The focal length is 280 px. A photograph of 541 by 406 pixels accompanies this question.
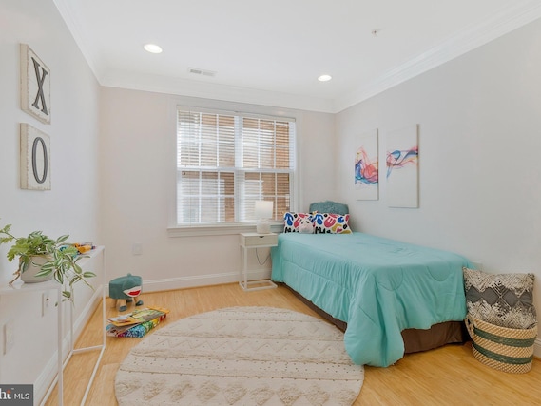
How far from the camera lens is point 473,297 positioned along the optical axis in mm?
2072

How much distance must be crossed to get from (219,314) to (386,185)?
2309mm

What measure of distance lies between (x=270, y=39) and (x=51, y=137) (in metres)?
1.88

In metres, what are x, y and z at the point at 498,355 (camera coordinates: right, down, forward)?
(1.50, 1.00, 1.82)

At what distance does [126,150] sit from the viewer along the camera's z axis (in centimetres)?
319

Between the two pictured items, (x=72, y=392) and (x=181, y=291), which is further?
(x=181, y=291)

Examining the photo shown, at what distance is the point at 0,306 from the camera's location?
4.01ft

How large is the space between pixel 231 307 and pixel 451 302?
1.94m

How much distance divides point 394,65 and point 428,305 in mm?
2437

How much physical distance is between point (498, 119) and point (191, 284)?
11.4 feet

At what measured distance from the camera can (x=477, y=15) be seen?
2154mm

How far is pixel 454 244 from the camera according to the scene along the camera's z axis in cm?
251

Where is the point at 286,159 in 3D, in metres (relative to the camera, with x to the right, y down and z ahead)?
(0.23, -0.63, 4.00)

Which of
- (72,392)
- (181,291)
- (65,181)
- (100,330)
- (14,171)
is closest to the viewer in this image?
(14,171)

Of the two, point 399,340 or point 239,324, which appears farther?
point 239,324

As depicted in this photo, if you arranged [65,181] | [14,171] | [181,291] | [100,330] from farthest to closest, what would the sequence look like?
[181,291]
[100,330]
[65,181]
[14,171]

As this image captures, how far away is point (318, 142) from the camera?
13.5 ft

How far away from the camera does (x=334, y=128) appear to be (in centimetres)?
422

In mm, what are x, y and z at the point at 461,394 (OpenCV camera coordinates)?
(1105, 1105, 1607)

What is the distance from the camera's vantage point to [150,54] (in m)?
2.78

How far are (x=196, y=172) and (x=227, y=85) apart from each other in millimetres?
1168

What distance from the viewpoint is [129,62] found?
294cm

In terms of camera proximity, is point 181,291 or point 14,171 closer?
point 14,171
